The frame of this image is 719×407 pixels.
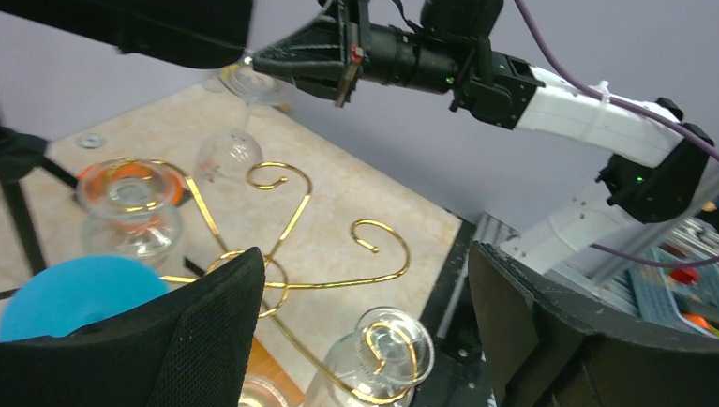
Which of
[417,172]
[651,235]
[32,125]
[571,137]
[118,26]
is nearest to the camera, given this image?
[118,26]

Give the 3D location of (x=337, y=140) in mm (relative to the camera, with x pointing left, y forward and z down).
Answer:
(58, 1056, -164)

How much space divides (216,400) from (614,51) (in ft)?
2.71

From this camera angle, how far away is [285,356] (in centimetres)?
58.4

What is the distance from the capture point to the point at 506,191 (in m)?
0.93

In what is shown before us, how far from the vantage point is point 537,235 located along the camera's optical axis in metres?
0.58

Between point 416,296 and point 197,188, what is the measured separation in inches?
17.62

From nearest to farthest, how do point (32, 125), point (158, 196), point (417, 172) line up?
point (158, 196)
point (32, 125)
point (417, 172)

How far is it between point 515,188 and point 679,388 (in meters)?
0.92

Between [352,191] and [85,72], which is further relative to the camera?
[352,191]

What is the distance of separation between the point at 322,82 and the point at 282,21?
2.163 ft

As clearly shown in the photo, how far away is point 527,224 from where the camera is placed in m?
0.95

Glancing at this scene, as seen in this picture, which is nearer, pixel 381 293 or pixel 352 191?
pixel 381 293

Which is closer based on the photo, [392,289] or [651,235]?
[392,289]

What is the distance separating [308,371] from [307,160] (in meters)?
0.47

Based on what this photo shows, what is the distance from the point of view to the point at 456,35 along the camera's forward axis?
15.35 inches

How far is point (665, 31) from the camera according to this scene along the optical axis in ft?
2.11

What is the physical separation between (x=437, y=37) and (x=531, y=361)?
37.0 cm

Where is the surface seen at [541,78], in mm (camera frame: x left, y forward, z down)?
(-192, 419, -132)

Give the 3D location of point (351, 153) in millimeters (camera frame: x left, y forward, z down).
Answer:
(21, 1056, -130)

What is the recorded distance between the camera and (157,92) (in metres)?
0.88

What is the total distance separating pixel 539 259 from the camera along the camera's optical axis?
58.4 centimetres

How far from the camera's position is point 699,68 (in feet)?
2.13
